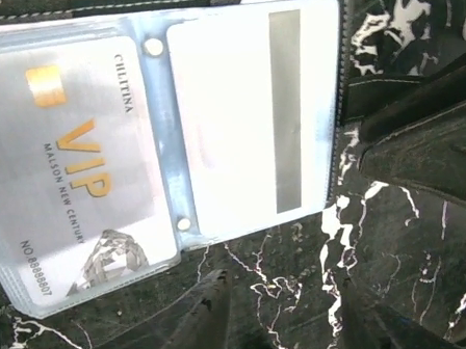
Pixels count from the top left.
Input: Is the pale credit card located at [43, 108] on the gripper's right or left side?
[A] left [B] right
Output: [A] left
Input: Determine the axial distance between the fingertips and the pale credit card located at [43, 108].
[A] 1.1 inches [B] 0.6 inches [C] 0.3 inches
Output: [A] 1.1 inches
